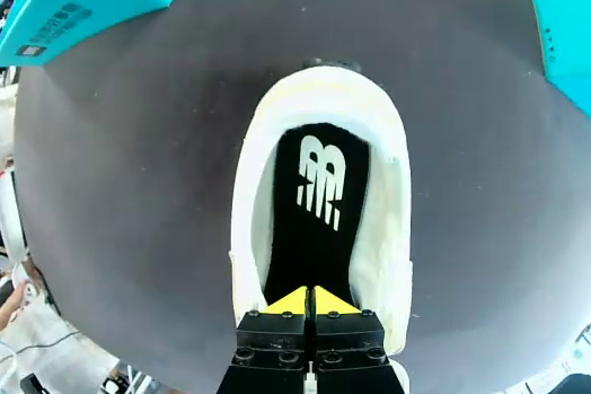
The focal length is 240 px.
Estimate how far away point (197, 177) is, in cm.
19.2
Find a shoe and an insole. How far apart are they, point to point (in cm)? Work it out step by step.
Shoe: pixel (322, 216), depth: about 14.6 cm
Insole: pixel (322, 160), depth: about 14.1 cm
Offset in the image plane: about 3.3 cm
Depth offset = 14.6 - 14.1 = 0.5 cm
Straight-line distance = sqrt(offset in the image plane^2 + depth offset^2) = sqrt(3.3^2 + 0.5^2) = 3.3 cm
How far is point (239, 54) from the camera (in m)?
0.162
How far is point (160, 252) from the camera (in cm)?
21.7
